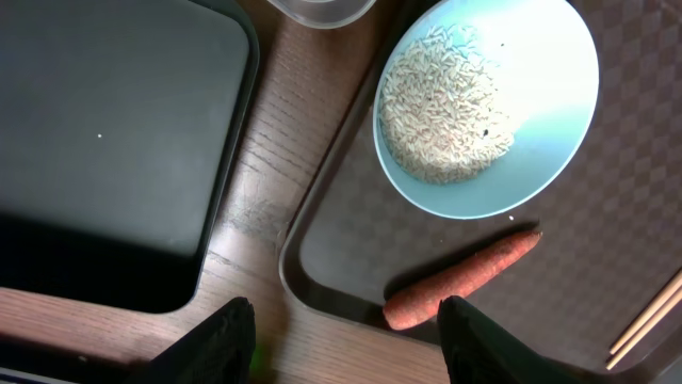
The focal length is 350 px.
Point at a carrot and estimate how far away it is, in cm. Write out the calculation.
Location: (410, 307)
Endpoints: (386, 319), (537, 243)
Size in pixels = √((537 − 386)² + (319 − 243)²) = 169 px
Actual size ≈ 12.7 cm
Distance = focal length × actual size / size in pixels = 350 × 12.7 / 169 = 26.3 cm
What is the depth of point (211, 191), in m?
0.225
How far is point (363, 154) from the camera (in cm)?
22.7
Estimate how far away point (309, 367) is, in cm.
30.4
